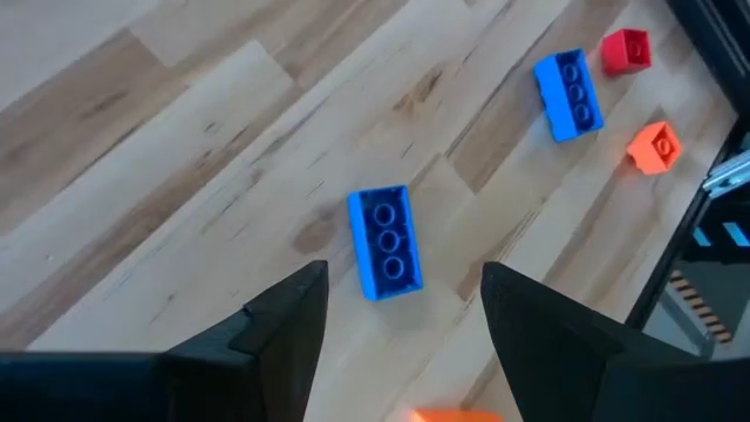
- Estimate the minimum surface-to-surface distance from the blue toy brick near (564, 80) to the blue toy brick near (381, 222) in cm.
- 14.6 cm.
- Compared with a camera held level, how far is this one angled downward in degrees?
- 69°.
